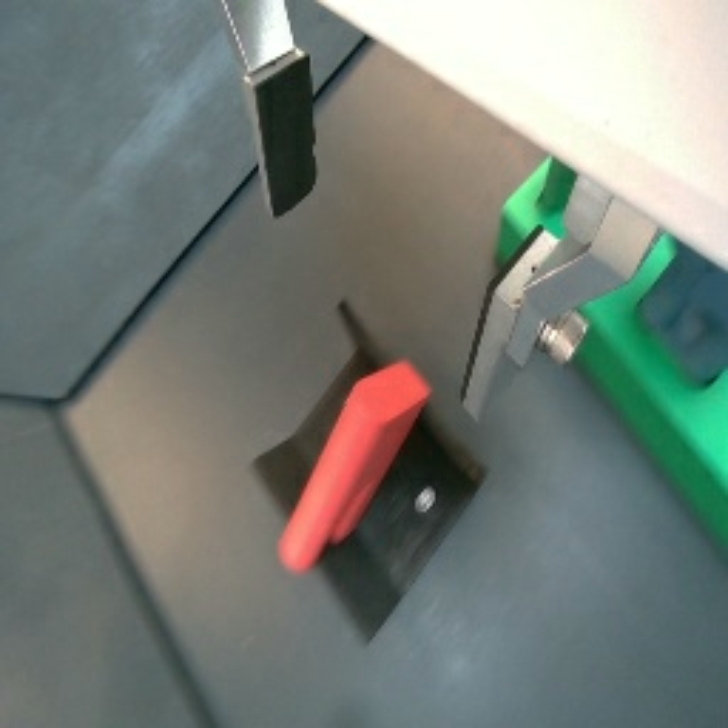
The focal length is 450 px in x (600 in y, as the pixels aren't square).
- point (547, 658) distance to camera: 28.5 cm.
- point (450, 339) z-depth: 34.4 cm.
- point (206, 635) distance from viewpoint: 33.0 cm.
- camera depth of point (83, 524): 35.0 cm.
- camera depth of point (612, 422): 30.9 cm.
